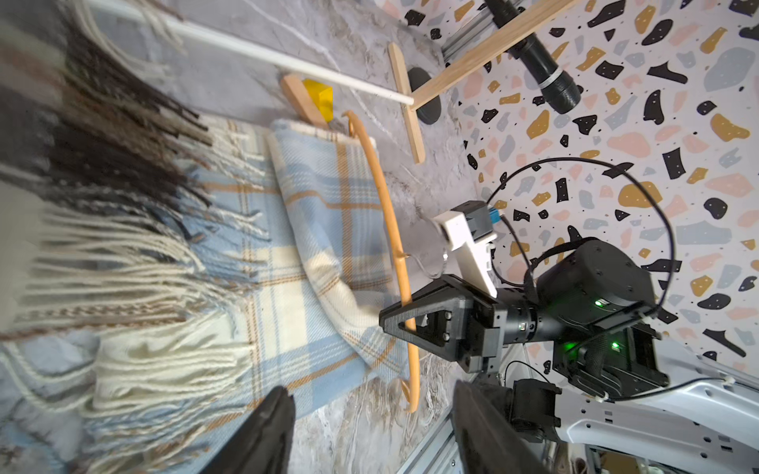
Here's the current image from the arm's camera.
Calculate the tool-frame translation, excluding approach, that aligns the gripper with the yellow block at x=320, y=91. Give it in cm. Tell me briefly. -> Shift 7.3cm left and 10.1cm up.
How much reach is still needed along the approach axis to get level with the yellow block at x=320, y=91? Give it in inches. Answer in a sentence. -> For the fingertips to be even with the yellow block at x=320, y=91, the arm must advance 13.5in.
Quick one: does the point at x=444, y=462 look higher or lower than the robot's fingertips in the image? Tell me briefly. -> In the image, the point at x=444, y=462 appears lower than the robot's fingertips.
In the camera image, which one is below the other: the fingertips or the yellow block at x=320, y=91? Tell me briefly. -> The fingertips appear below the yellow block at x=320, y=91 in the camera image.
